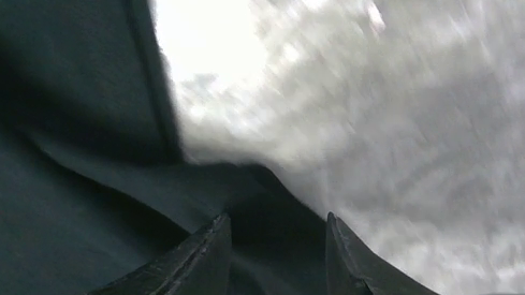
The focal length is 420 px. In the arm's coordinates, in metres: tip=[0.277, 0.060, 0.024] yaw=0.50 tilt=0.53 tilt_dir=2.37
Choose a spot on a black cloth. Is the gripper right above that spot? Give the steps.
Black cloth: pixel (70, 187)
Going straight down, the gripper lands at: (285, 207)
Offset right in the image ≈ -0.090 m
Offset up in the image ≈ 0.004 m
Image right, in the arm's axes = (cos(yaw), sin(yaw)) = (cos(0.50), sin(0.50)) = (0.878, 0.479)
Image up, in the arm's axes = (-sin(yaw), cos(yaw)) = (-0.479, 0.878)
Move = offset right × image right + offset up × image up = -0.090 × (0.878, 0.479) + 0.004 × (-0.479, 0.878) = (-0.081, -0.040) m
Goal = tip + move = (0.277, 0.060) + (-0.081, -0.040) = (0.196, 0.020) m
Length of the move = √((-0.081)² + (-0.040)²) = 0.090 m
Lined up (within 0.02 m)? 0.090 ≥ 0.02, so no
